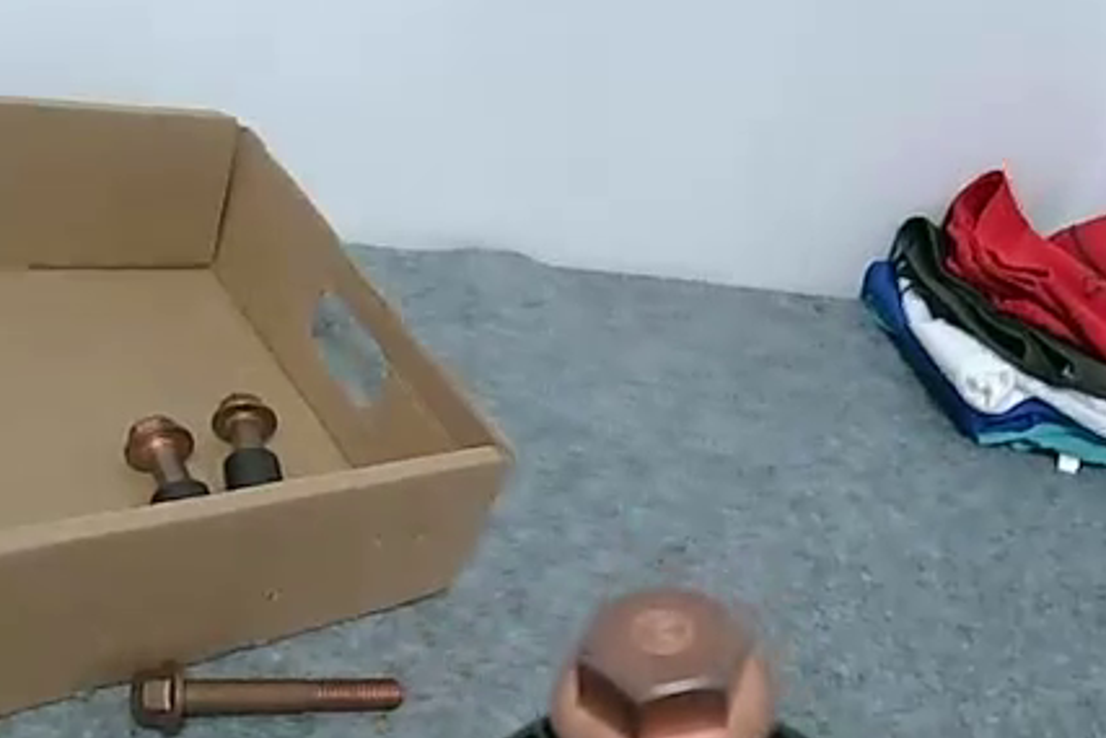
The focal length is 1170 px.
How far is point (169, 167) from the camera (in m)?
0.427
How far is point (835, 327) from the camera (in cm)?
70.8
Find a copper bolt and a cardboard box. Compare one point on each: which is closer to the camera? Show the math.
Copper bolt: pixel (167, 697), depth ≈ 31.4 cm
Cardboard box: pixel (115, 265), depth ≈ 44.0 cm
Comparison: 31.4 < 44.0
Closer: copper bolt
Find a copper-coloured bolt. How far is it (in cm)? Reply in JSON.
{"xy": [661, 710], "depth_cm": 11.2}
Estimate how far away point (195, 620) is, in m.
0.326
